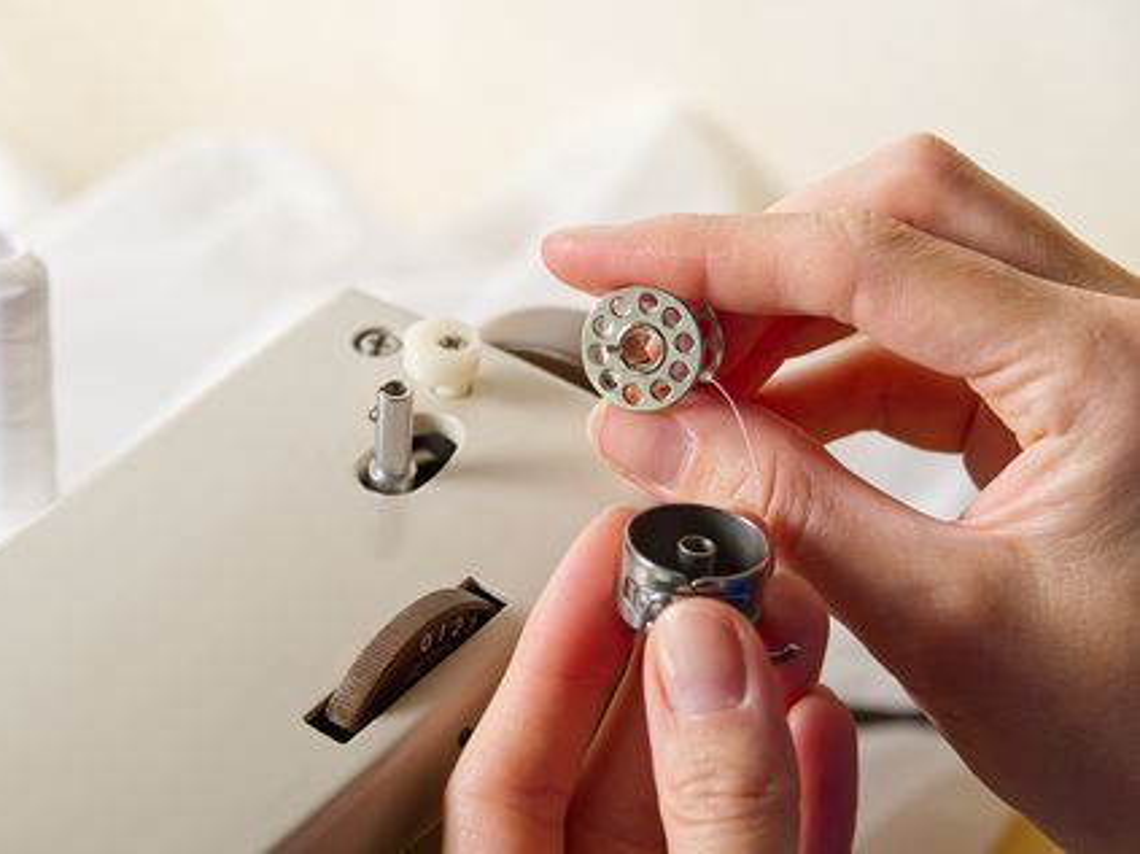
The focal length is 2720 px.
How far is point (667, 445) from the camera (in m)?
0.455
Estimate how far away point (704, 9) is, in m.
0.634
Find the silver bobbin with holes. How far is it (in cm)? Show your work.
Pixel: (648, 348)
Edge pixels: (583, 348), (720, 346)
Size in the image = √((720 - 583)² + (348 - 346)²) = 137 px
Physical size ≈ 2.3 cm
Depth = focal length × physical size / size in the image = 2720 × 2.3 / 137 = 45.7 cm
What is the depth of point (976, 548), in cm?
43.1
